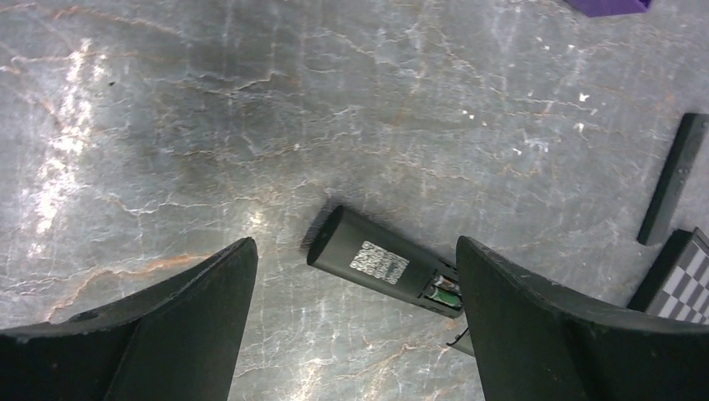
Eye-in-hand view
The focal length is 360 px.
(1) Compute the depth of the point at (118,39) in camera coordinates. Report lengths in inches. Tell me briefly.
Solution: Close to 5.6 in.
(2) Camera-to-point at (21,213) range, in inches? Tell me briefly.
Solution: Around 5.8 in.
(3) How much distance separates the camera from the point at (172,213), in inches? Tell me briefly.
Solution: Maybe 6.9 in.
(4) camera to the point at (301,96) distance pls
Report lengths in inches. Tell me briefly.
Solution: Close to 7.3 in.
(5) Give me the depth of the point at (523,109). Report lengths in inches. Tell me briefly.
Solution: 10.3 in from the camera.
